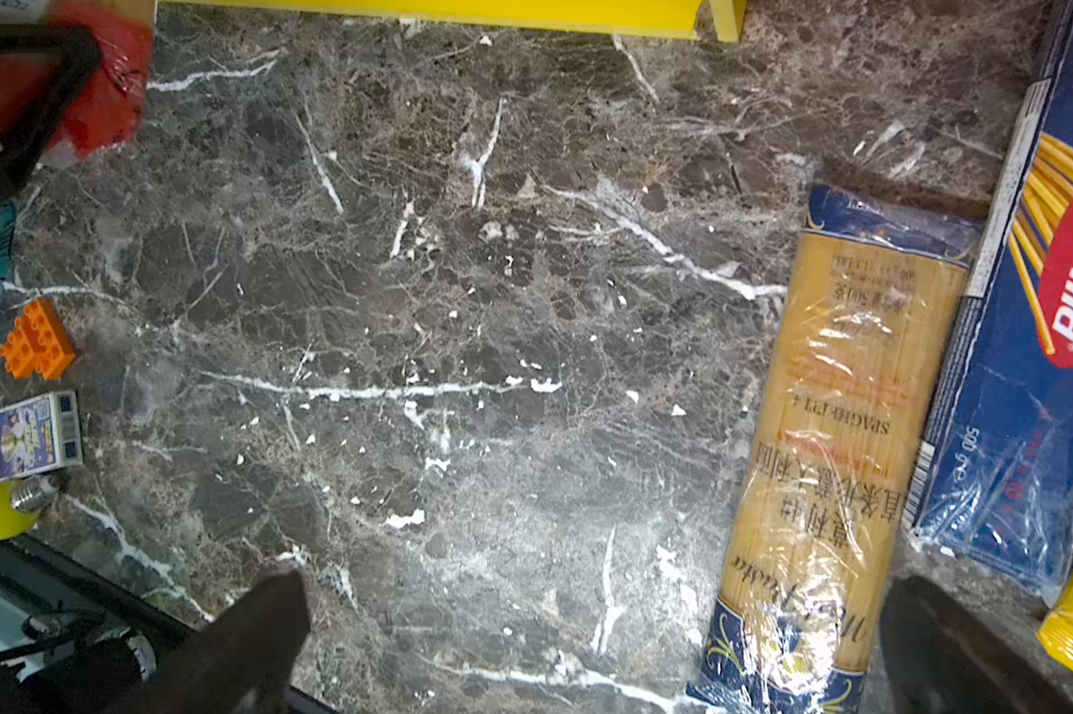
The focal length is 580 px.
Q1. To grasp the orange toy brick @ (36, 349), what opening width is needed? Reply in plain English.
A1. Somewhere near 0.055 m.

